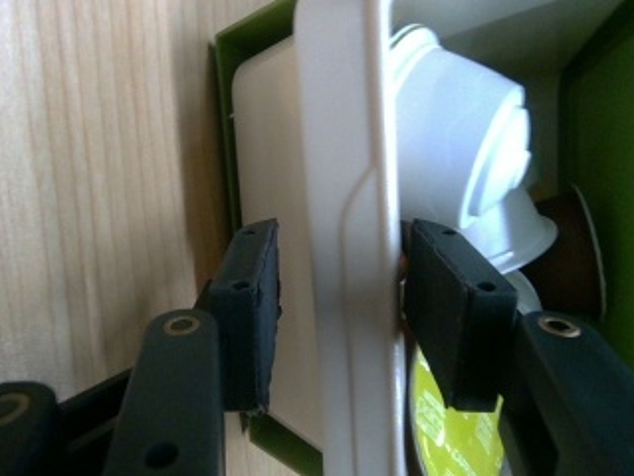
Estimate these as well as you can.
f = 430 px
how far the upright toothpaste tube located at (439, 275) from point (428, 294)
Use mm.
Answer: This image doesn't seem to have an upright toothpaste tube in it.
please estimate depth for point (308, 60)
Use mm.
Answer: Roughly 84 millimeters.
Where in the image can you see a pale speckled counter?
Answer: No pale speckled counter in view, so I can't say.
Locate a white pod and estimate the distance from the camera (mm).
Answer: (460, 149), 116 millimeters
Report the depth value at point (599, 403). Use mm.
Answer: 52 millimeters, roughly.
